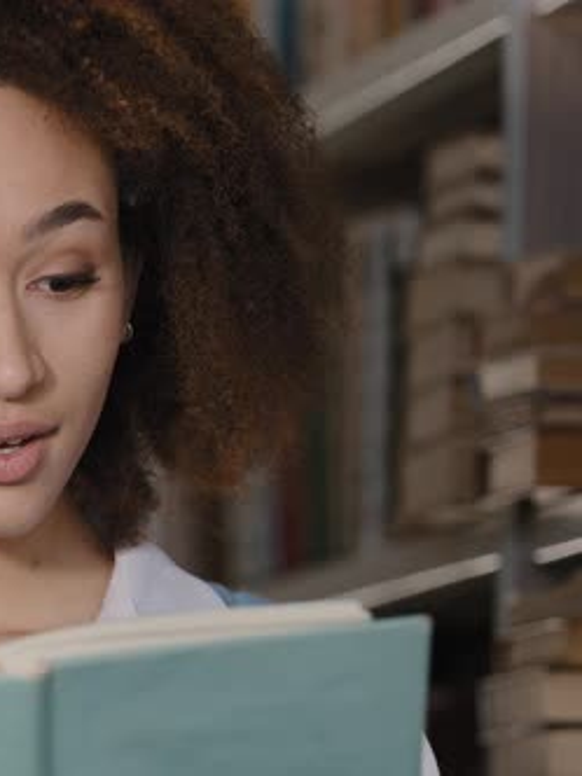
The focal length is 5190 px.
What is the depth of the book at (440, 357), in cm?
270.4
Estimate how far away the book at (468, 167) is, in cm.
268.6
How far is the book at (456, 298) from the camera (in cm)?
269.3
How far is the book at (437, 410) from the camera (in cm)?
269.0
